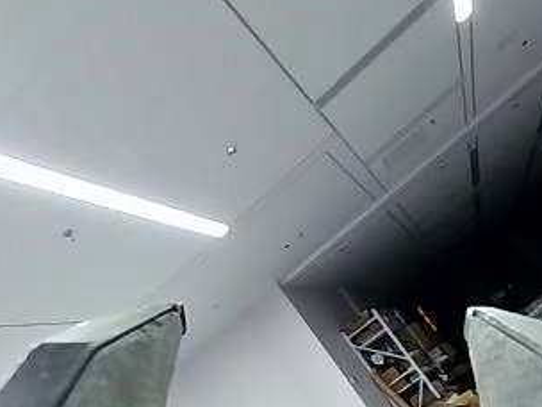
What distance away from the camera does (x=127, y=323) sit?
0.083 meters

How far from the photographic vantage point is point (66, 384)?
66 millimetres

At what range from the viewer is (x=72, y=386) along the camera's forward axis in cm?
6.6

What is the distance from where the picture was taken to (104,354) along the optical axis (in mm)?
73
